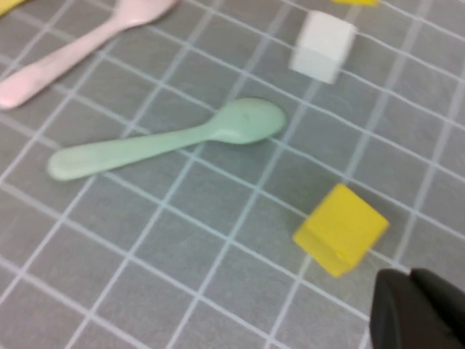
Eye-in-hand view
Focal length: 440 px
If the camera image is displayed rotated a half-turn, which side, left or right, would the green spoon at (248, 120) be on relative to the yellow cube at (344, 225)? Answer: right
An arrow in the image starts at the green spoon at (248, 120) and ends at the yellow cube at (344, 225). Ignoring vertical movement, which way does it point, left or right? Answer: right
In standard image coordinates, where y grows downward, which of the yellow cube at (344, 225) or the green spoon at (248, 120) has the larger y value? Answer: the yellow cube
